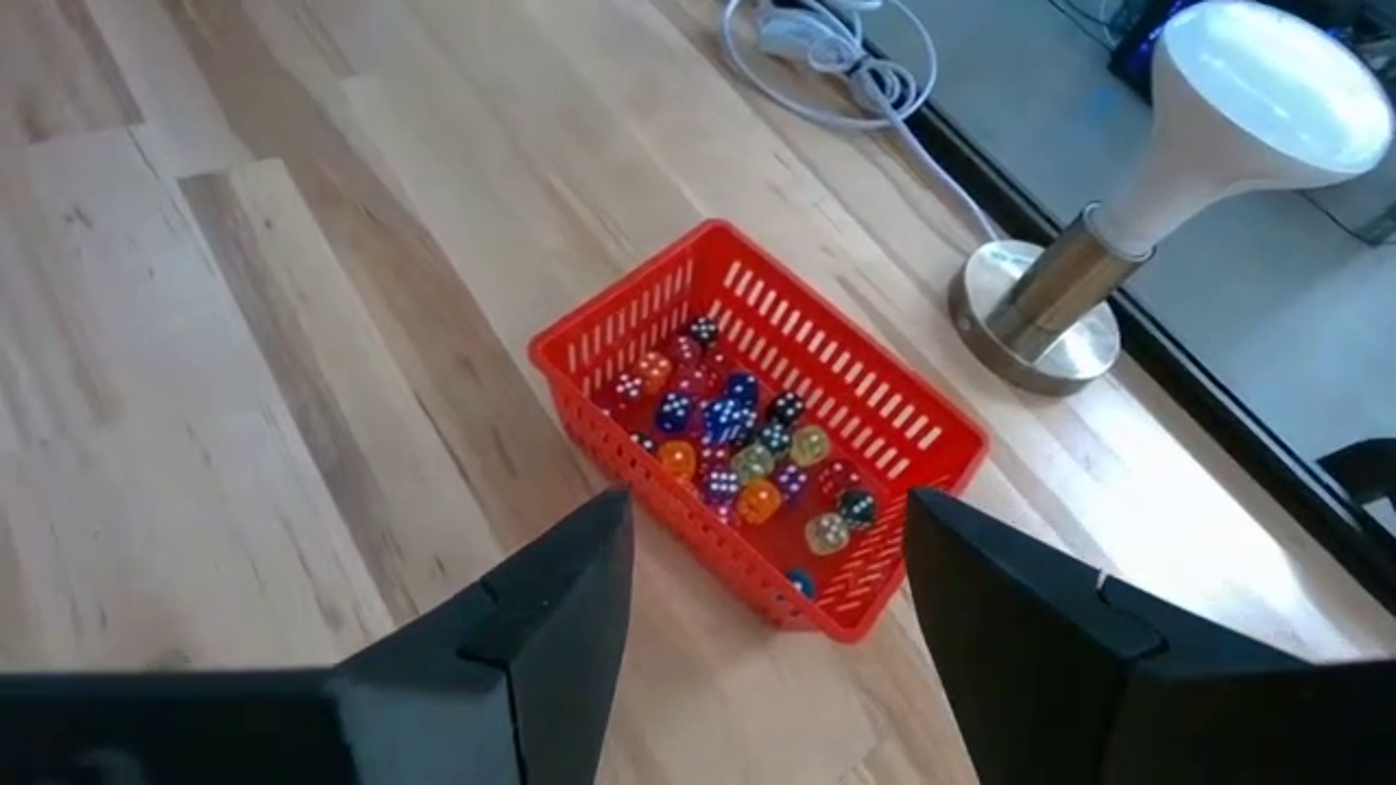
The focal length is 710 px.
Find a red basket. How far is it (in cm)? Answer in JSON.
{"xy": [912, 445], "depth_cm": 30.5}
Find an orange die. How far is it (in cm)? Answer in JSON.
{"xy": [757, 502], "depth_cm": 29.3}
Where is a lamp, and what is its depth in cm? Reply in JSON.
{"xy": [1272, 110], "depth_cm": 26.6}
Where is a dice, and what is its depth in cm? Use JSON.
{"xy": [788, 404], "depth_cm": 31.7}
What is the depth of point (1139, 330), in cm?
41.4
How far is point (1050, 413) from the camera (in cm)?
38.1
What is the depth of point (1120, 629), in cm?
6.3
